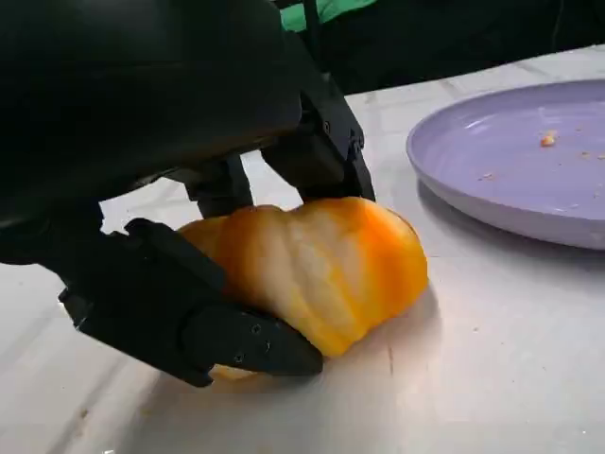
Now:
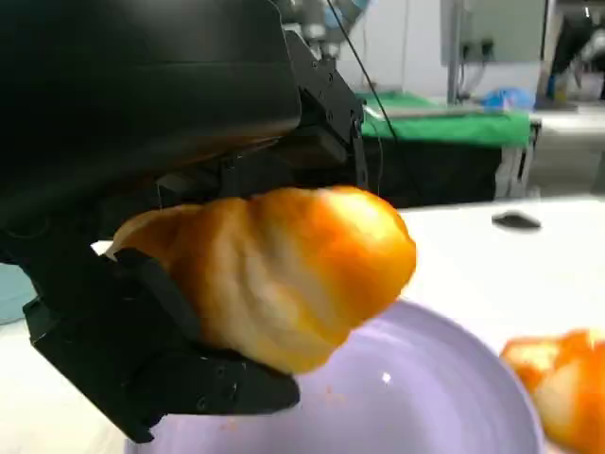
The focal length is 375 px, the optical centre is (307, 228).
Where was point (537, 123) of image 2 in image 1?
out of view
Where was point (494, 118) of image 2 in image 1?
out of view
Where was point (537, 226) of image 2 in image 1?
out of view
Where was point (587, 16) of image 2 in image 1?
out of view
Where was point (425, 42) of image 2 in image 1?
out of view
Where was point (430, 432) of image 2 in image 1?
out of view
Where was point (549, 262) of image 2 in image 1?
out of view
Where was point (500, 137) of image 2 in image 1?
out of view
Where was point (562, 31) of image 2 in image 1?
out of view
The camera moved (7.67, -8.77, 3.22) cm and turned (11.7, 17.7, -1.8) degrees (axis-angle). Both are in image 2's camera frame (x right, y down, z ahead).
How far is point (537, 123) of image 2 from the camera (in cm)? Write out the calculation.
Match in image 1: out of view, so can't triangulate
Depth ~ 80.2 cm
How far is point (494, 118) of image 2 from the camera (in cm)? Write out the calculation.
Match in image 1: out of view, so can't triangulate
Depth ~ 78.5 cm
